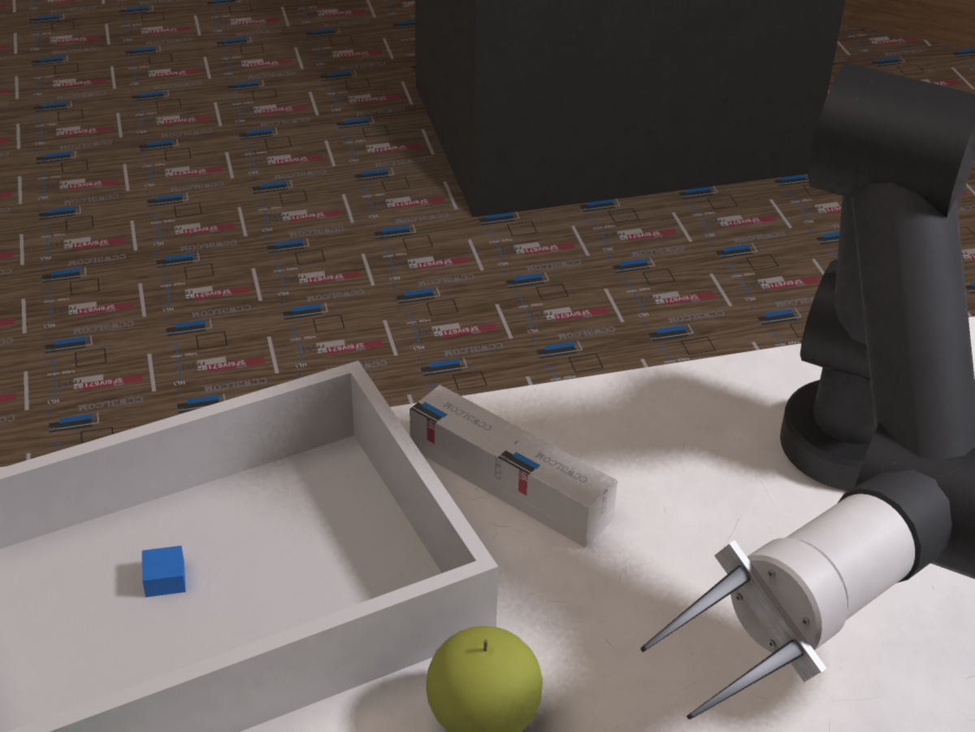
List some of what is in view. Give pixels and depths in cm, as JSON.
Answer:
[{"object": "block", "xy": [163, 571], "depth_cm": 114.7}]

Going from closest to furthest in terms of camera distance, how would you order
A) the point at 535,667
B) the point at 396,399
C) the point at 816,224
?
the point at 535,667, the point at 396,399, the point at 816,224

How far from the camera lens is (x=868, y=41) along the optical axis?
12.583 ft

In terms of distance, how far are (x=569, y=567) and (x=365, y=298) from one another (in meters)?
1.830

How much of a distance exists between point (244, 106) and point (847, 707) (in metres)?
2.722

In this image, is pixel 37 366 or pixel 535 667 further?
pixel 37 366

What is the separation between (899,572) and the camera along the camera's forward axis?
938 millimetres

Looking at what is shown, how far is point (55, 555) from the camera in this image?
3.883ft

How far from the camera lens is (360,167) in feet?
10.930

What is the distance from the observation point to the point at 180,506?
48.32 inches

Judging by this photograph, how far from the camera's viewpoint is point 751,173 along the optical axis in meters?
3.303

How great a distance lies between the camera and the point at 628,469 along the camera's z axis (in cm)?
127.5

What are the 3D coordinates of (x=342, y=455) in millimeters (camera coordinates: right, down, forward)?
(-125, 77, 1277)

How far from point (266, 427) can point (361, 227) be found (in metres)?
1.945

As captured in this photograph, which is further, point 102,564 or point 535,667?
point 102,564

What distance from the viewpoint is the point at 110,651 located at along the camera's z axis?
111.1 cm

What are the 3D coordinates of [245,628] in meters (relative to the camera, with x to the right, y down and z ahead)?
(-0.184, 0.199, 1.130)

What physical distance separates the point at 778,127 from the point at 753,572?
247.4 cm
